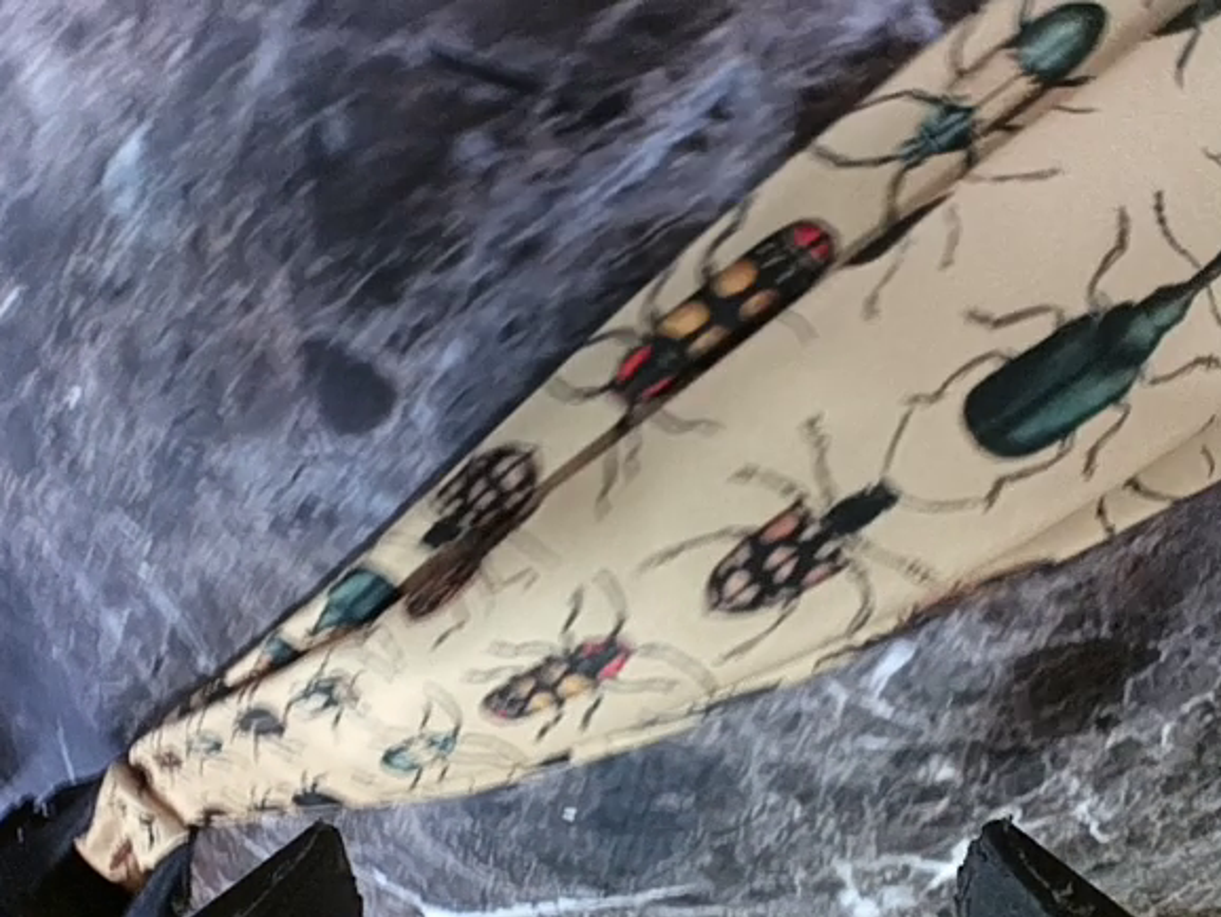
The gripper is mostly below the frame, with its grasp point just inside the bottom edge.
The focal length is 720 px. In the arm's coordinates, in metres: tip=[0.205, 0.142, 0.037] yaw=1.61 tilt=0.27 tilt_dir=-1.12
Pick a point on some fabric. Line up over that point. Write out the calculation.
Fabric: pixel (1059, 263)
Going straight down, the gripper lands at: (699, 736)
Offset right in the image ≈ 0.034 m
Offset up in the image ≈ 0.083 m
Image right, in the arm's axes = (cos(yaw), sin(yaw)) = (cos(1.61), sin(1.61)) = (-0.039, 0.999)
Image up, in the arm's axes = (-sin(yaw), cos(yaw)) = (-0.999, -0.039)
Move = offset right * image right + offset up * image up = 0.034 * (-0.039, 0.999) + 0.083 * (-0.999, -0.039) = (-0.084, 0.031) m
New position = tip + move = (0.205, 0.142) + (-0.084, 0.031) = (0.121, 0.173) m
Distance to move = sqrt((-0.084)^2 + 0.031^2) = 0.090 m
Lined up already (within 0.02 m)? 0.090 >= 0.02, so no
